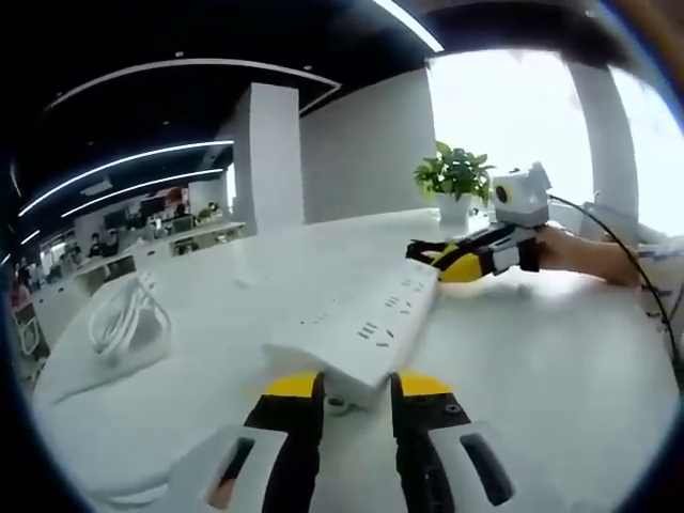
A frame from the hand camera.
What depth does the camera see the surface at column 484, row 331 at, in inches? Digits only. 6.9
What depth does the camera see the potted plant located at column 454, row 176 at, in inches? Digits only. 31.4
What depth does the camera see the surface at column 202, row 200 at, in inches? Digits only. 155.8
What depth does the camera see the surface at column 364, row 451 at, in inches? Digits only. 3.4
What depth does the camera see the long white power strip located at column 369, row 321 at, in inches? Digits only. 6.1
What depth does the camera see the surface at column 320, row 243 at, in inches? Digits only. 22.6
